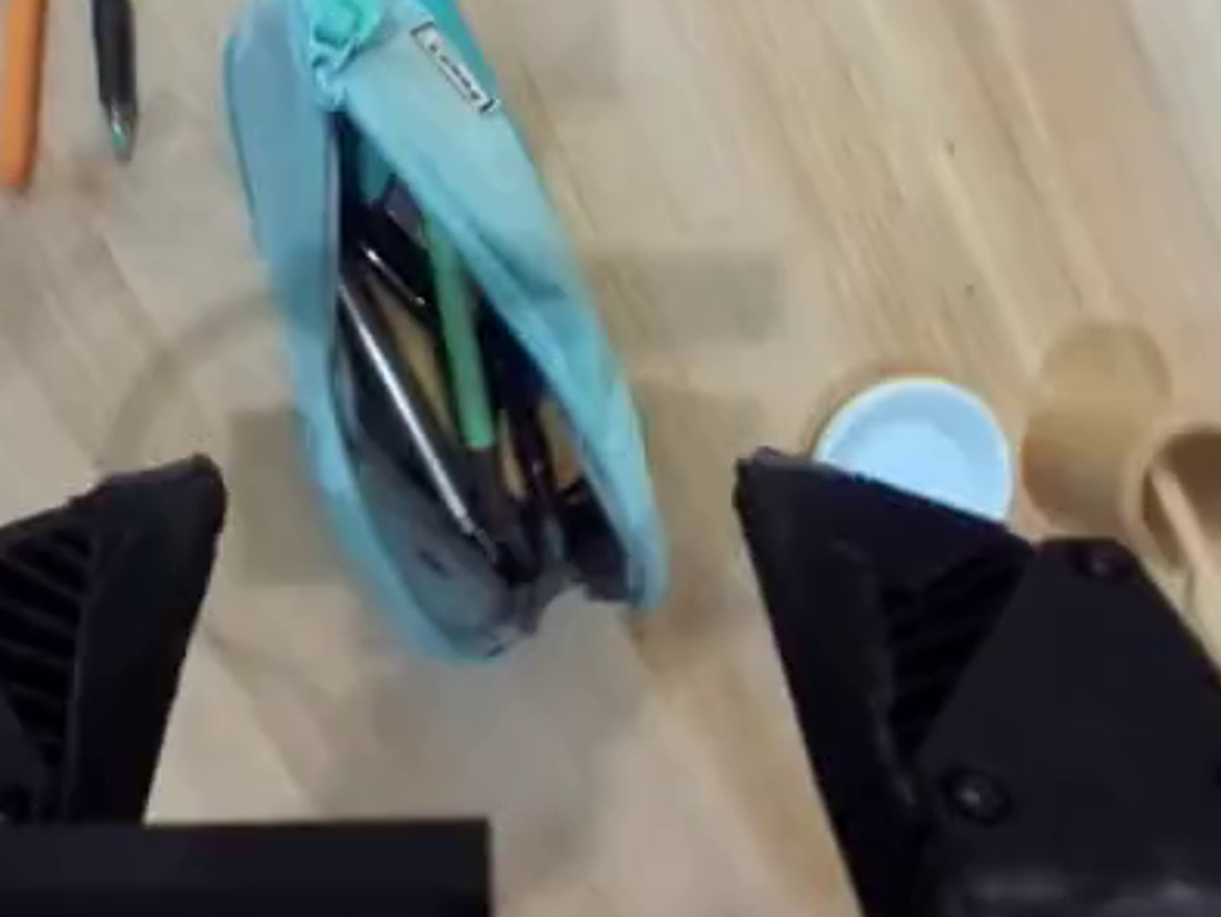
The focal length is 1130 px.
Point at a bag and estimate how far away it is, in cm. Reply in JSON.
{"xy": [357, 82], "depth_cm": 29.3}
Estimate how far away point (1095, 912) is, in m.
0.101
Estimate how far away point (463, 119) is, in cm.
33.2
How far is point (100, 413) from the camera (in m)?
0.397
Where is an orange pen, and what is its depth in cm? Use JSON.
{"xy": [35, 4], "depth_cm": 36.6}
